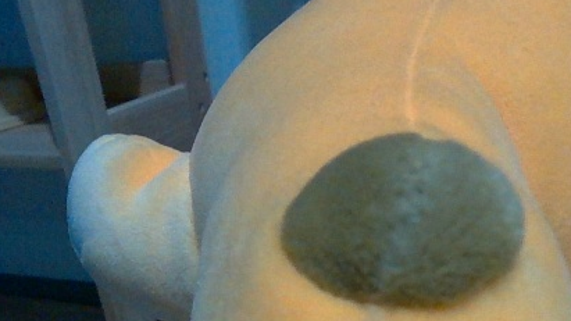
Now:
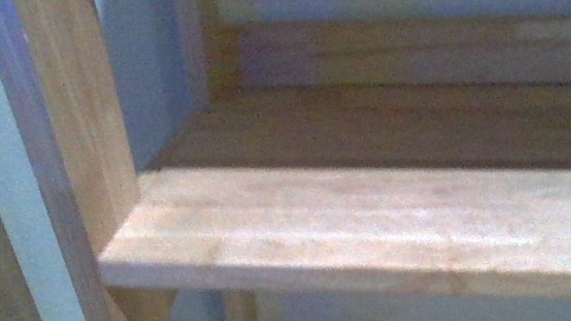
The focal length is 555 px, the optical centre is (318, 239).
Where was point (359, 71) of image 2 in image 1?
hidden
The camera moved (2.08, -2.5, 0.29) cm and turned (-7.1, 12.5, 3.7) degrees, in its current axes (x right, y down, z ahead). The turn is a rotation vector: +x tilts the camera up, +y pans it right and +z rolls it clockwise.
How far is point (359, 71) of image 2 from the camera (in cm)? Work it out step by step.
Same point in image 1: hidden, so can't triangulate
Depth ≈ 49.1 cm
